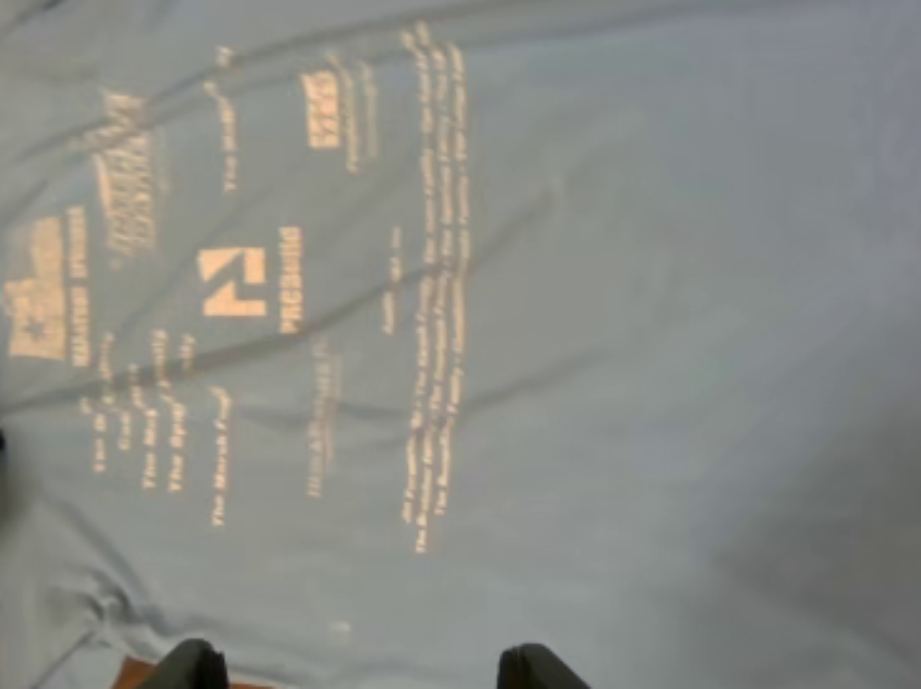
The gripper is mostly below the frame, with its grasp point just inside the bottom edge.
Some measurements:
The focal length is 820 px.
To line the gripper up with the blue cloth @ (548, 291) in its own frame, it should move 3.2 inches right and 1.6 inches down.
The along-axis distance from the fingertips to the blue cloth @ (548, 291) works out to 10.7 inches.
